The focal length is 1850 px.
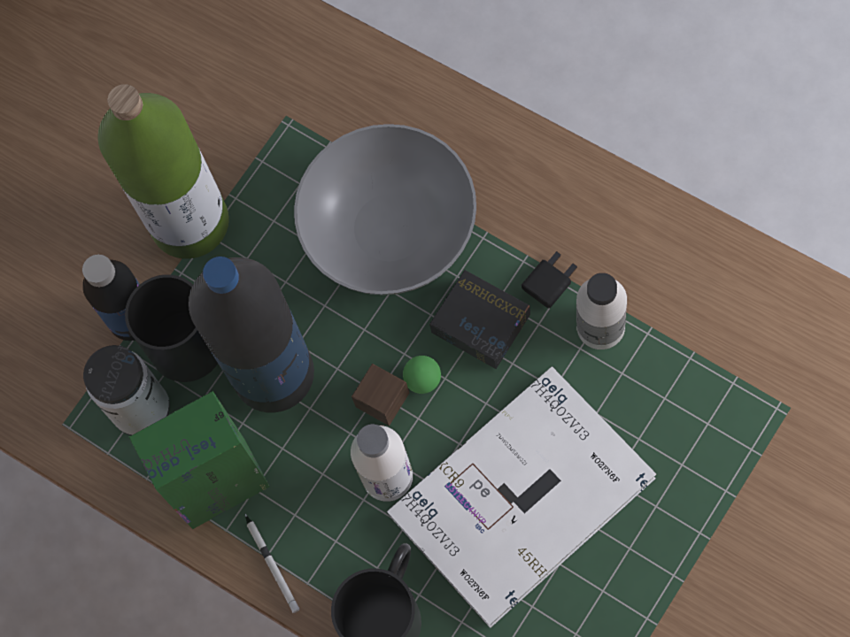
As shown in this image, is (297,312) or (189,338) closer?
(189,338)

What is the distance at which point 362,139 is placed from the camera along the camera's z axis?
6.546 ft

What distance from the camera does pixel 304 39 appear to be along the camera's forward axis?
209.4 centimetres

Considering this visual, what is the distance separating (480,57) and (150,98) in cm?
115.8

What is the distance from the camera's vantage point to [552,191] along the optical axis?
2.011 meters

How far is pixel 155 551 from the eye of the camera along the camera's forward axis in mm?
2658

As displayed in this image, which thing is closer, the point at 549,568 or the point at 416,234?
the point at 549,568

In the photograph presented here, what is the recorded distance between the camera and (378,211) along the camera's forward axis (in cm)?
201.3

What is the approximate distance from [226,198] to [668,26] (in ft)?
3.496

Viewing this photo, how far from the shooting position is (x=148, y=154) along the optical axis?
1.783 m

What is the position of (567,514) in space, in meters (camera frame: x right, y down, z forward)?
(0.144, 0.199, 1.874)

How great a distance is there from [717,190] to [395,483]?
1085 mm

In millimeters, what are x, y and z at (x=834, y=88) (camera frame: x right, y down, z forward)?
(621, -348, 2806)

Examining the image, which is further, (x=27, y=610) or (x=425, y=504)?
(x=27, y=610)

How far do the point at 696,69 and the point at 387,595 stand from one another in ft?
4.102

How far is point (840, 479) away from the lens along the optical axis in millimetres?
1884

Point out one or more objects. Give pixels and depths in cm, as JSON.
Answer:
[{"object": "ball", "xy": [421, 374], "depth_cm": 191.3}, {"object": "mug", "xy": [168, 326], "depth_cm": 199.0}]

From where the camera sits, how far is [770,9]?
2857mm
